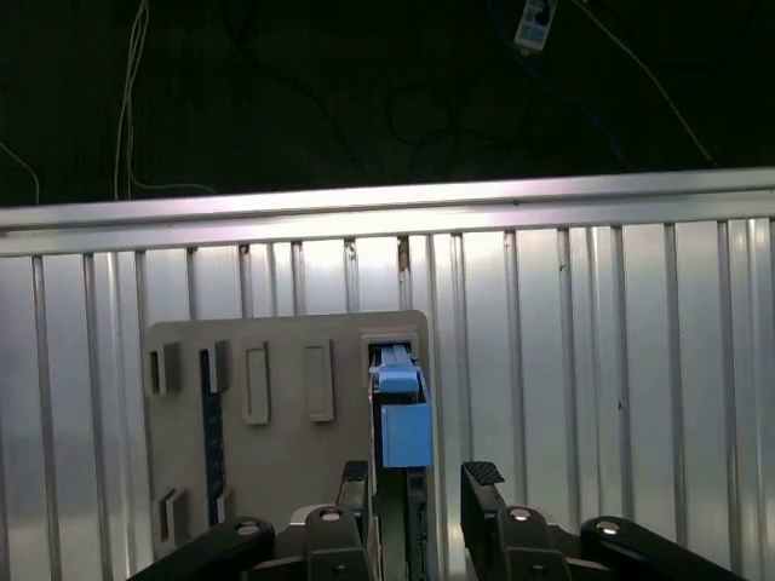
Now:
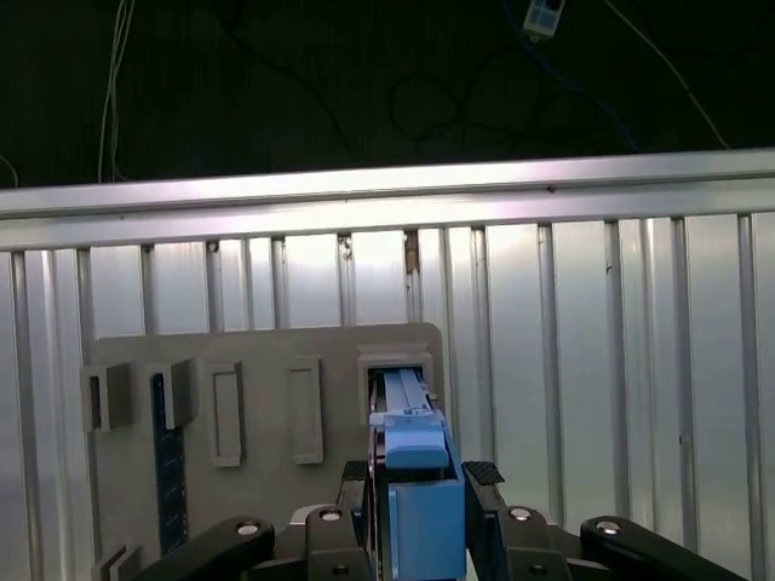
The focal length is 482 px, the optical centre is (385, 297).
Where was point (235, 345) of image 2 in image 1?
[262, 328]
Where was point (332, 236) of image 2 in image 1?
[340, 241]
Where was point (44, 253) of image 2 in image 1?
[109, 255]
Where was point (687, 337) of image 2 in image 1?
[624, 322]
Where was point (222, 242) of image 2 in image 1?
[251, 246]
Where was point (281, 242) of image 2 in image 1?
[299, 246]
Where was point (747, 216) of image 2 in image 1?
[672, 225]
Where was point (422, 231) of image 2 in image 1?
[412, 237]
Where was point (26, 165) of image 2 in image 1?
[46, 171]
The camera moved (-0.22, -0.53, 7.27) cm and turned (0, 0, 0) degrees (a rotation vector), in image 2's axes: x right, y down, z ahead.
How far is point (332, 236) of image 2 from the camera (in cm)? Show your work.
Match in image 1: (340, 241)
Lens distortion: small
Corrected for the turn = (340, 241) rotated by (0, 0, 0) degrees = (340, 241)
Shift in x = 340 − 332 = 8 px, too small to triangulate
Depth by eye ≈ 28.9 cm
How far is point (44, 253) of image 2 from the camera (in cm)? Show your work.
Match in image 1: (109, 255)
Lens distortion: small
Corrected for the turn = (109, 255) rotated by (0, 0, 0) degrees = (109, 255)
Shift in x = 109 − 44 = 65 px
Pixels from centre = 109 − 385 = -276 px
Depth = (focal length × move right − pixels from centre × move ahead) / shift = (482 × (-0.22) − (-276) × 7.27) / 65 = (-106.04 − (-2006.52)) / 65 = 1900.48 / 65 = 29.2 cm
